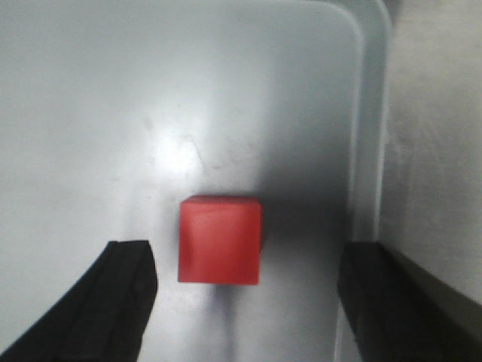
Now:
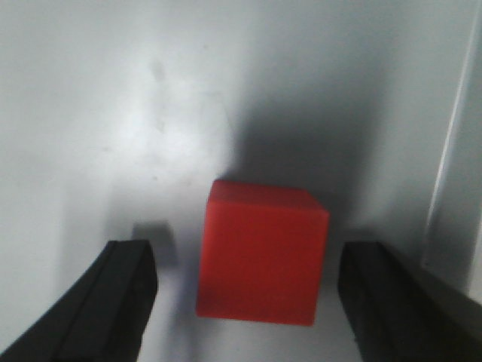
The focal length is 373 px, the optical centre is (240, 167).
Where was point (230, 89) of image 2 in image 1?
[198, 132]
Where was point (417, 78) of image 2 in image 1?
[324, 115]
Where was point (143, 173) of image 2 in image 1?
[141, 194]
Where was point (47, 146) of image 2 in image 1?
[74, 180]
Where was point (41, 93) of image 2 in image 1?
[70, 144]
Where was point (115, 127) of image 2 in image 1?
[120, 164]
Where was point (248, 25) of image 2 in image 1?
[207, 89]
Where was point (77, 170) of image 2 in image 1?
[95, 195]
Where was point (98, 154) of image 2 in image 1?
[109, 183]
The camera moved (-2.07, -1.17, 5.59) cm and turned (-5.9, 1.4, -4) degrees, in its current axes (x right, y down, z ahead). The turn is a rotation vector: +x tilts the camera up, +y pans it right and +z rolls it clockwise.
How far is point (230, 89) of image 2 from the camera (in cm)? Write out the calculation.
Same point in image 1: (198, 132)
Lens distortion: small
Corrected for the turn = (198, 132) rotated by (5.9, -1.4, 4) degrees = (192, 89)
Disparity in x = 192 - 230 = -38 px
Pixels from centre = 192 - 240 = -48 px
Depth = (focal length * move right - pixels from centre * move ahead) / disparity = (373 * (-2.07) - (-48) * 5.59) / (-38) = (-772.11 - (-268.32)) / (-38) = -503.79 / (-38) = 13.3 cm
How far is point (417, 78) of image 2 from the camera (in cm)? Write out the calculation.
Same point in image 1: (324, 115)
Lens distortion: small
Corrected for the turn = (324, 115) rotated by (5.9, -1.4, 4) degrees = (321, 81)
Disparity in x = 321 - 417 = -96 px
Pixels from centre = 321 - 240 = 81 px
Depth = (focal length * move right - pixels from centre * move ahead) / disparity = (373 * (-2.07) - 81 * 5.59) / (-96) = (-772.11 - 452.79) / (-96) = -1224.9 / (-96) = 12.8 cm
